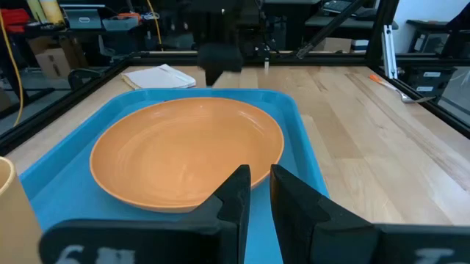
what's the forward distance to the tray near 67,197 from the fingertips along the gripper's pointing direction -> 140 mm or so.
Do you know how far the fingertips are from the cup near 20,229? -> Estimated at 168 mm.
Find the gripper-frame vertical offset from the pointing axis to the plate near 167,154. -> Go 90 mm down.
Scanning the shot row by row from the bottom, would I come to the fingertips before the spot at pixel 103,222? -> No.
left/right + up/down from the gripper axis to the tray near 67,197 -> It's 212 mm left and 111 mm down.
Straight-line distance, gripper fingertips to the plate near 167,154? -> About 262 mm straight-line.
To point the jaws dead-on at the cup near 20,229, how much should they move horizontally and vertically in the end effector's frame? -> Go 155 mm left and 58 mm down.
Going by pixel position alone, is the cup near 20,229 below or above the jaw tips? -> The cup near 20,229 appears below the jaw tips in the frame.
